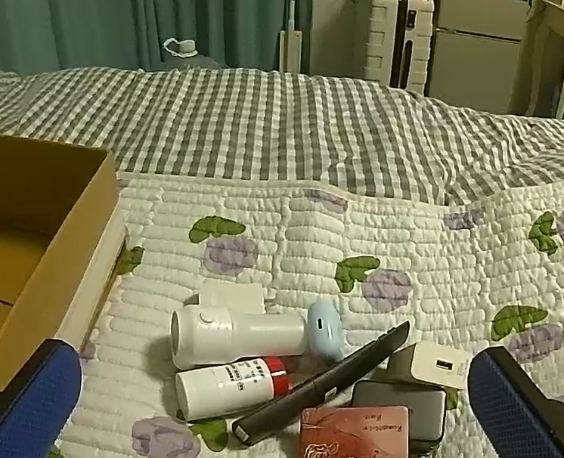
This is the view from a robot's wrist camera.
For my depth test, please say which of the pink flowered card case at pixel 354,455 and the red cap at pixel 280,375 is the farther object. The red cap.
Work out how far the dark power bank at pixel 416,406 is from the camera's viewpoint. 29.0 cm.
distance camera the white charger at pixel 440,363 29.8 cm.
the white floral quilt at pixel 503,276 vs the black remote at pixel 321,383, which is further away The white floral quilt.
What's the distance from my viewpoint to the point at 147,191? 45.1 cm.
